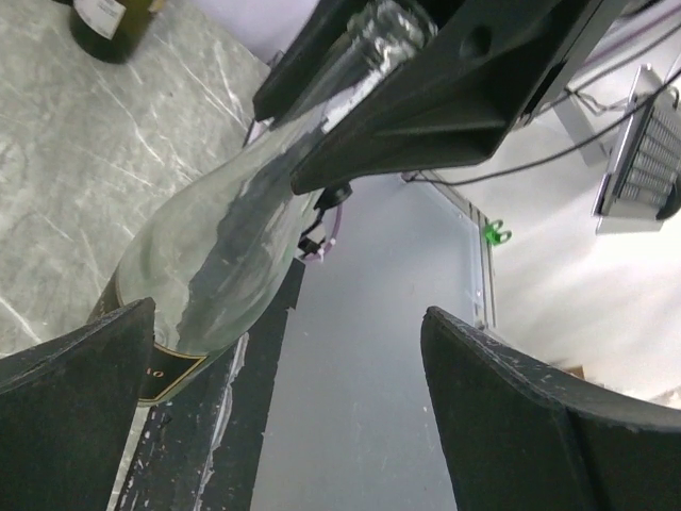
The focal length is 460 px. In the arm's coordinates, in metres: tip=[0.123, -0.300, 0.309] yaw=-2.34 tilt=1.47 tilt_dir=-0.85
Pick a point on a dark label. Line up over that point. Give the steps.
Dark label: pixel (169, 367)
Where the gripper would land: (58, 439)
Gap right in the image ≈ 0.017 m
Gap up in the image ≈ 0.019 m
Image right, in the arm's axes = (cos(yaw), sin(yaw)) = (cos(-2.34), sin(-2.34)) = (-0.696, -0.718)
Image up, in the arm's axes = (-sin(yaw), cos(yaw)) = (0.718, -0.696)
Move = gap right * image right + gap up * image up = 0.017 * (-0.696, -0.718) + 0.019 * (0.718, -0.696) = (0.002, -0.025) m
Target = tip + move = (0.123, -0.300) + (0.002, -0.025) = (0.125, -0.325) m
Distance to move = sqrt(0.002^2 + (-0.025)^2) = 0.025 m
Lined up before moving (within 0.02 m)? 0.025 >= 0.02, so no
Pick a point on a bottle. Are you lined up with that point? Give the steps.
Bottle: pixel (208, 258)
Where the gripper would land: (58, 439)
Gap right in the image ≈ -0.004 m
Gap up in the image ≈ 0.046 m
Image right, in the arm's axes = (cos(yaw), sin(yaw)) = (cos(-2.34), sin(-2.34)) = (-0.696, -0.718)
Image up, in the arm's axes = (-sin(yaw), cos(yaw)) = (0.718, -0.696)
Move = gap right * image right + gap up * image up = -0.004 * (-0.696, -0.718) + 0.046 * (0.718, -0.696) = (0.036, -0.029) m
Target = tip + move = (0.123, -0.300) + (0.036, -0.029) = (0.159, -0.329) m
Distance to move = sqrt(0.036^2 + (-0.029)^2) = 0.046 m
Lined up (within 0.02 m)? 0.046 >= 0.02, so no
